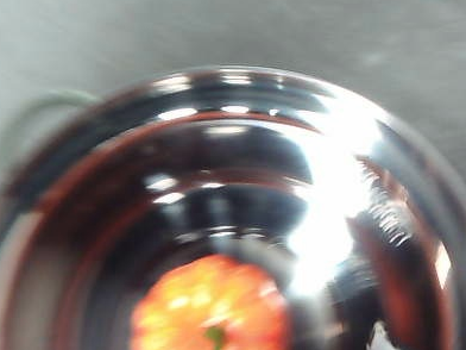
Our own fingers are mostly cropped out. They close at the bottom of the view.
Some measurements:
Does the extended centerline of the gripper come within 37 millimetres of the pumpkin at (211,335)? Write 1 for yes and 0 for no.

0

What is the projected distance from the fingertips to the pumpkin at (211,335) along the approach direction? I need it in mm.

about 99 millimetres

